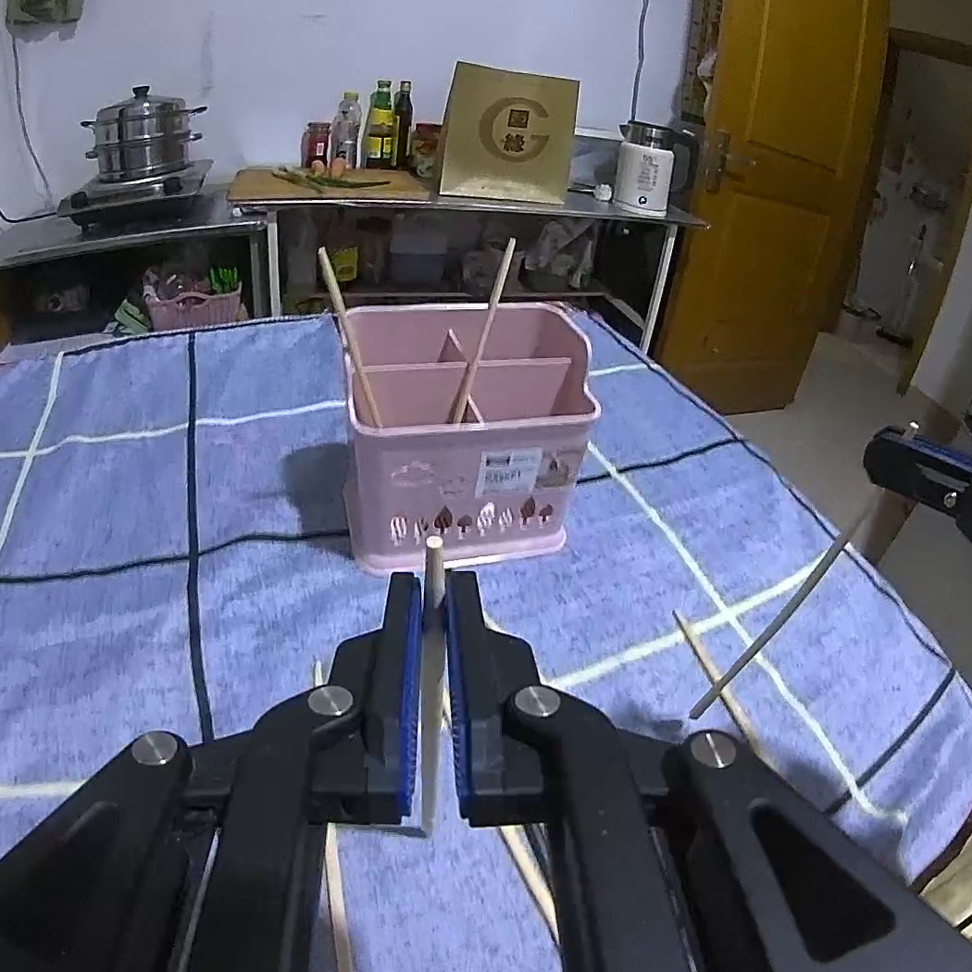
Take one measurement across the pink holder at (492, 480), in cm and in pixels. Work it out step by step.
Real size ≈ 13.9 cm
Edges: (352, 440), (589, 435)
Size in the image = √((589 − 352)² + (440 − 435)²) = 237 px
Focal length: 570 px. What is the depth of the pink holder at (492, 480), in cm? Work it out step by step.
Distance from the camera = focal length × real size / size in the image = 570 × 13.9 / 237 = 33.4 cm
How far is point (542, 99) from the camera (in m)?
1.069
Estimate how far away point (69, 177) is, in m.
1.257
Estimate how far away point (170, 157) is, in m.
1.103
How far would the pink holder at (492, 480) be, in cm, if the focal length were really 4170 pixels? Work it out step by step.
Distance from the camera = focal length × real size / size in the image = 4170 × 13.9 / 237 = 244.6 cm
